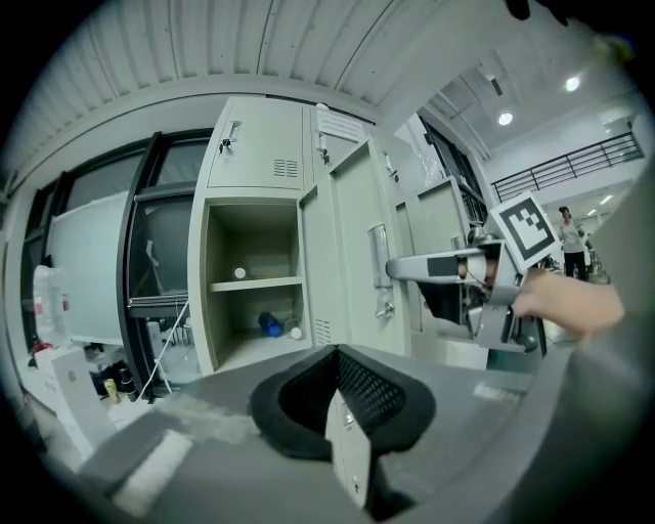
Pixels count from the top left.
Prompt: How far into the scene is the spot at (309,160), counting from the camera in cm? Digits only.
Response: 42.3

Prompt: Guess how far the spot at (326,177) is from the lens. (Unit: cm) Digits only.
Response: 28.5

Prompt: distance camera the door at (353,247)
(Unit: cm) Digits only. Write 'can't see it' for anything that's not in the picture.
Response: 24.6

